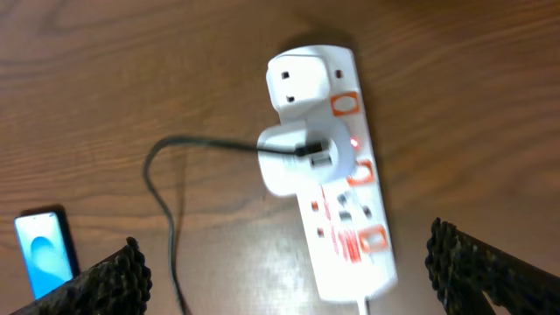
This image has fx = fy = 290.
Along the camera's viewing axis, the white adapter at <331, 178> is 195 millimeters out.
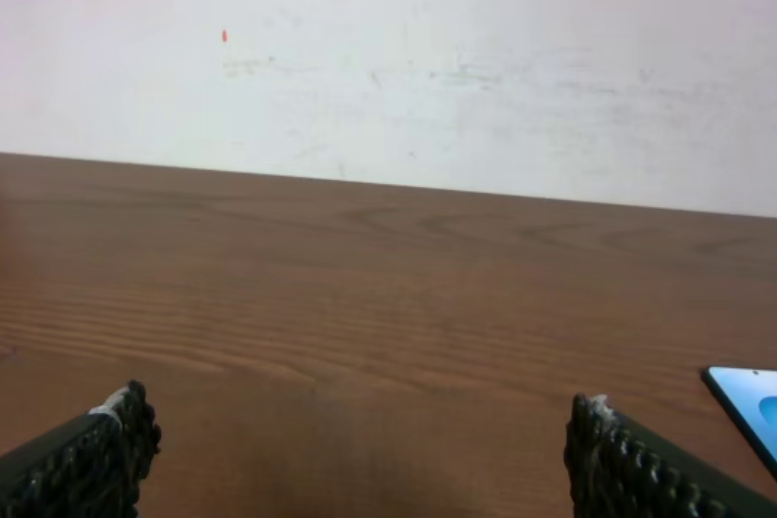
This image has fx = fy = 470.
Along the camera's viewing axis, the phone at <769, 397> is 322 millimeters out.
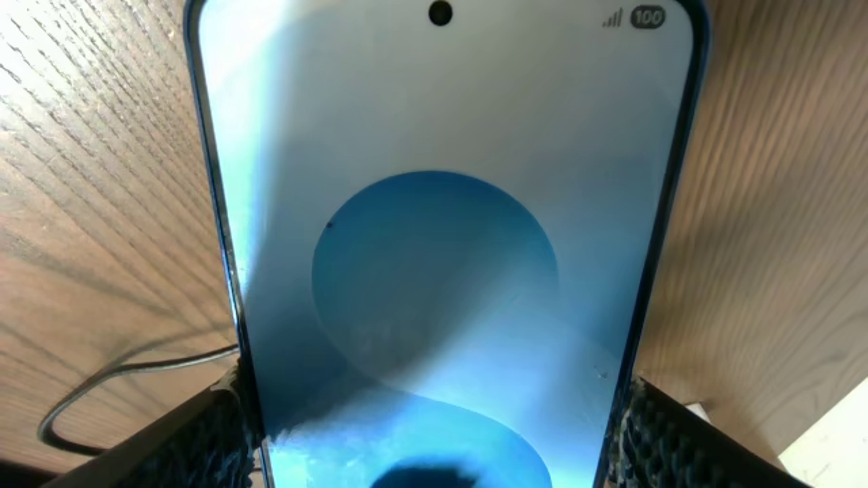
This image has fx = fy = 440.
Along the camera's viewing axis, the phone at <444, 137> is 70 millimeters out.
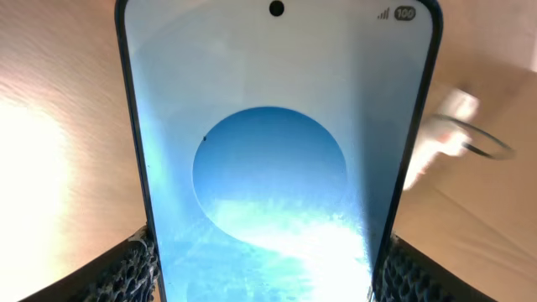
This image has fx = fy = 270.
Along the camera's viewing axis, the phone at <277, 85> is 70 millimeters out.
